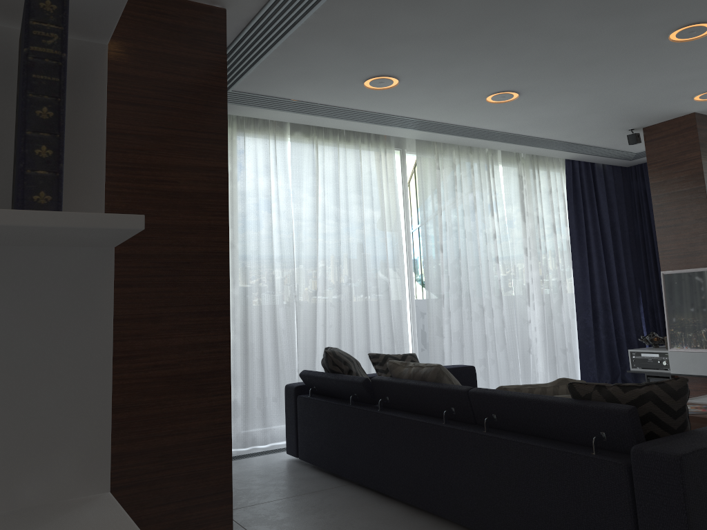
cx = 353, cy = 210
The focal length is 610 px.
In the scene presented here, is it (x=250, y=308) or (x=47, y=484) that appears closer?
(x=47, y=484)

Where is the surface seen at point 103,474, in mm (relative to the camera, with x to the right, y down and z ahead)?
(-346, 365, 843)

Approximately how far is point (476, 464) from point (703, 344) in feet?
11.4

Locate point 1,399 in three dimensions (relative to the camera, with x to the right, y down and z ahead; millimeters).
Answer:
(-459, 246, 797)

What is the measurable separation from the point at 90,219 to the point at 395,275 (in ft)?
15.9

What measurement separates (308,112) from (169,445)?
2.85m

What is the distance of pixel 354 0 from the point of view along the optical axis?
10.3ft

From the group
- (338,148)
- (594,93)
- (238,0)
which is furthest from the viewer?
(338,148)

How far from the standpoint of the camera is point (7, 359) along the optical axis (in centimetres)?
81

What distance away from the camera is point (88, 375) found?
33.6 inches

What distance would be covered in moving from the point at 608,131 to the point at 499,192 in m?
1.18

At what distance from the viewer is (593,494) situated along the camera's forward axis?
2.11 m

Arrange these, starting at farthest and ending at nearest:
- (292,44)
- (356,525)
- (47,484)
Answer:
(292,44) > (356,525) > (47,484)

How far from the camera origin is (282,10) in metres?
3.18

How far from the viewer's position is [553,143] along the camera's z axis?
6122mm

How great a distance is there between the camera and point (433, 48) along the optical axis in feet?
12.3

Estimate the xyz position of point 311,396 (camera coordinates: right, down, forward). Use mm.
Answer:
(-273, 1216, 3990)

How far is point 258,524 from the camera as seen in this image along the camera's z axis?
289 cm

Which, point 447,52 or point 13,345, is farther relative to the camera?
point 447,52

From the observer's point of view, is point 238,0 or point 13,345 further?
point 238,0

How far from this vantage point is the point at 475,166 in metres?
6.19

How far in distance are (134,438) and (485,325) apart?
3.91 meters

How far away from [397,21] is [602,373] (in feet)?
16.3
